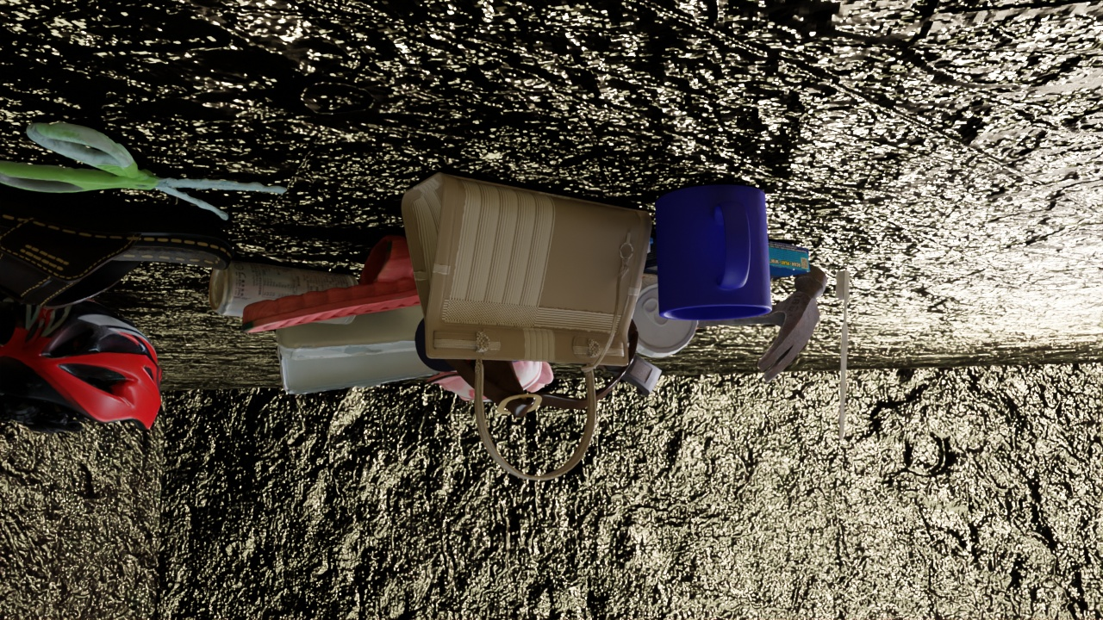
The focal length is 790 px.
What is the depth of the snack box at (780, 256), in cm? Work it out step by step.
Opposite edges: (647, 257), (808, 259)
Actual span parallel to the image plane ≈ 14.7 cm
Apparent span = sqrt((808 - 647)^2 + (259 - 257)^2) = 161 px
Distance from the camera = focal length * actual span / apparent span = 790 * 14.7 / 161 = 72.1 cm
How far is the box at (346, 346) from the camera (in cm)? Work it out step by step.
Opposite edges: (279, 364), (414, 342)
Actual span parallel to the image plane ≈ 16.8 cm
Apparent span = sqrt((414 - 279)^2 + (364 - 342)^2) = 137 px
Distance from the camera = focal length * actual span / apparent span = 790 * 16.8 / 137 = 96.9 cm
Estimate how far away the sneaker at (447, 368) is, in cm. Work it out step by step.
Opposite edges: (415, 346), (636, 351)
Actual span parallel to the image plane ≈ 21.8 cm
Apparent span = sqrt((636 - 415)^2 + (351 - 346)^2) = 221 px
Distance from the camera = focal length * actual span / apparent span = 790 * 21.8 / 221 = 77.9 cm
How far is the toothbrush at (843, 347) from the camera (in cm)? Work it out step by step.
Opposite edges: (842, 269), (842, 439)
Actual span parallel to the image plane ≈ 18.2 cm
Apparent span = 439 - 269 = 170 px
Distance from the camera = focal length * actual span / apparent span = 790 * 18.2 / 170 = 84.6 cm
